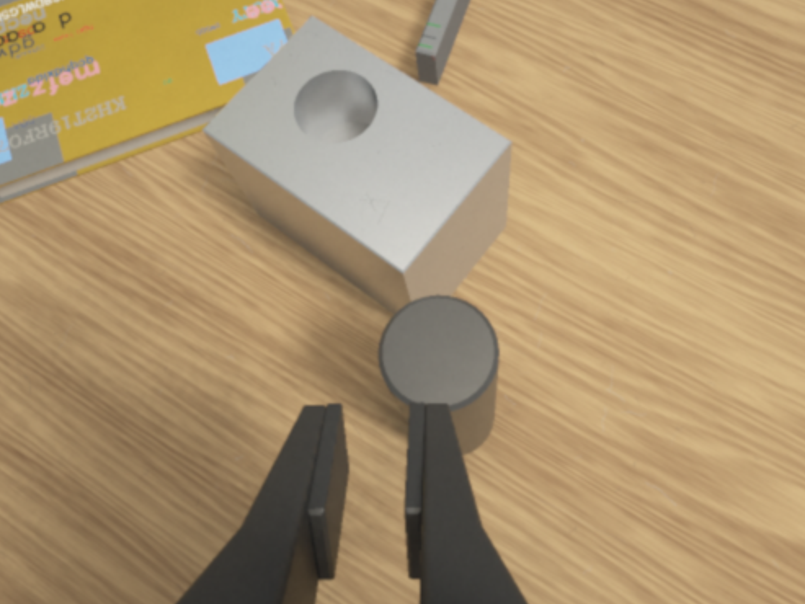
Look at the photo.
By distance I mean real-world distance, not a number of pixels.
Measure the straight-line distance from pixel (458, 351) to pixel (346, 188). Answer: 6.3 cm
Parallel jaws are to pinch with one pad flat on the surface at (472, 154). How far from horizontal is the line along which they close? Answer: 90 degrees
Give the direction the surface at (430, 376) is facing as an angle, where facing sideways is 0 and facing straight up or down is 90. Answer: 90 degrees
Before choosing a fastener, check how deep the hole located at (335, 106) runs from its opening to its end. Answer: 2.7 cm
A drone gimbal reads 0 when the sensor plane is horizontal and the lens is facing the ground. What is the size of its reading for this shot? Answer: 19 degrees
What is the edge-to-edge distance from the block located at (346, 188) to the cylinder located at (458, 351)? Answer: 1.5 cm
